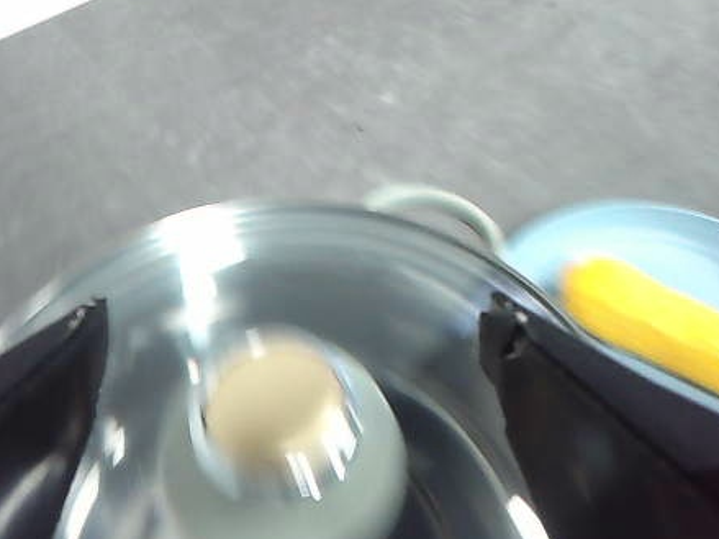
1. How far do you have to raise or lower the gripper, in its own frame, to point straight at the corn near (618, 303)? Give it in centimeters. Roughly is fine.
down by 13
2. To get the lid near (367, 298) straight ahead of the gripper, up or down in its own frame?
down
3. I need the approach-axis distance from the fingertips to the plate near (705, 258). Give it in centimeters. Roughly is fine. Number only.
30
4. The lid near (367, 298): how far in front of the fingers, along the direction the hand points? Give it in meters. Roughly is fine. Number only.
0.17
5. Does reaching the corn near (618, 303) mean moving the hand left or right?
right
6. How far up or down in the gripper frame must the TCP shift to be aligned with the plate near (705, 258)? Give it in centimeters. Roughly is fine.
down by 14
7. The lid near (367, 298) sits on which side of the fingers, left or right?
right
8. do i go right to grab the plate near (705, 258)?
yes
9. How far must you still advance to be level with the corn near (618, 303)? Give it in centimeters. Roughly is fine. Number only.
24
